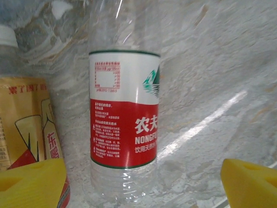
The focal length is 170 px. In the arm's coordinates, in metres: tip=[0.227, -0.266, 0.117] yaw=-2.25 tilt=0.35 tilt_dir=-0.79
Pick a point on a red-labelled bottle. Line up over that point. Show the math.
Red-labelled bottle: pixel (123, 130)
Where the gripper would land: (140, 143)
Gap right in the image ≈ -0.013 m
Gap up in the image ≈ 0.011 m
Image right, in the arm's axes = (cos(yaw), sin(yaw)) = (cos(-2.25), sin(-2.25)) = (-0.628, -0.778)
Image up, in the arm's axes = (-sin(yaw), cos(yaw)) = (0.778, -0.628)
Move = gap right × image right + gap up × image up = -0.013 × (-0.628, -0.778) + 0.011 × (0.778, -0.628) = (0.017, 0.003) m
Target = tip + move = (0.227, -0.266) + (0.017, 0.003) = (0.244, -0.263) m
Length of the move = √(0.017² + 0.003²) = 0.017 m
Lined up already (within 0.02 m)? 0.017 < 0.02, so yes
